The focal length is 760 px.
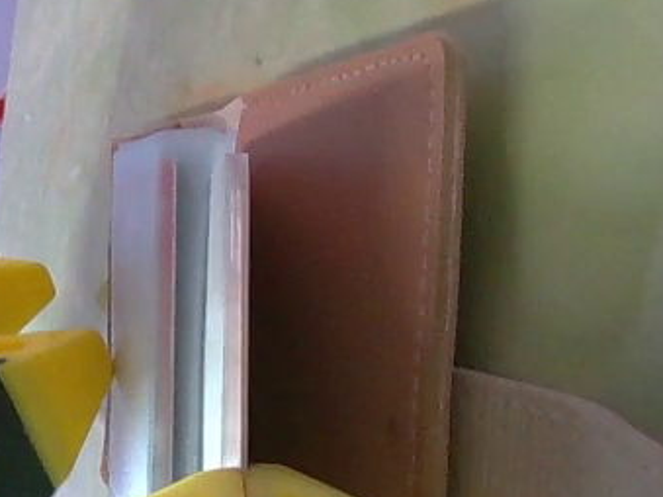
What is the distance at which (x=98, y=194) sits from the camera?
10.97 inches

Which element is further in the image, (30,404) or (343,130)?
(30,404)

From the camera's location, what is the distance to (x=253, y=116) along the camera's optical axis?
0.505 feet

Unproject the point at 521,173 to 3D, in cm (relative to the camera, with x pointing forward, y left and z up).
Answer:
(9.6, -2.3, 0.9)

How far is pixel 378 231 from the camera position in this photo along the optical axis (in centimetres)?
11.2

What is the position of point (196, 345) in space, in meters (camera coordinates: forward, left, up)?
(0.155, 0.028, -0.020)

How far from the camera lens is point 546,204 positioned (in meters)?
0.092

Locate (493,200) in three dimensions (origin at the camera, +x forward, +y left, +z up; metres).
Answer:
(0.100, -0.020, 0.006)

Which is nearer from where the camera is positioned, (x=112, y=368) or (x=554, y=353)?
(x=554, y=353)

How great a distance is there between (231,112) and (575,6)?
0.314 feet

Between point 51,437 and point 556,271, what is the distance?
136 millimetres

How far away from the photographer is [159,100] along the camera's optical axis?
22.4 cm

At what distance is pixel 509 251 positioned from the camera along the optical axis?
3.81 inches

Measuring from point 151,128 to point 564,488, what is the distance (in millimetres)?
175

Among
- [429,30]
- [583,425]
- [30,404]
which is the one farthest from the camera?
[30,404]

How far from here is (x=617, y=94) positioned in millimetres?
85

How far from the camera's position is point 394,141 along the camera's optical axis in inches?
4.33

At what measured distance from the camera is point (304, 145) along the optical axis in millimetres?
132

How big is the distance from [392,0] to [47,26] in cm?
35.9

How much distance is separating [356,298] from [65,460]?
10.6 cm

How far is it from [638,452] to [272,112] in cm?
9.0

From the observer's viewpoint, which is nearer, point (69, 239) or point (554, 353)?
point (554, 353)

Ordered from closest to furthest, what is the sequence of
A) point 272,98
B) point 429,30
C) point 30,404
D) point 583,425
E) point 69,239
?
point 583,425, point 429,30, point 272,98, point 30,404, point 69,239
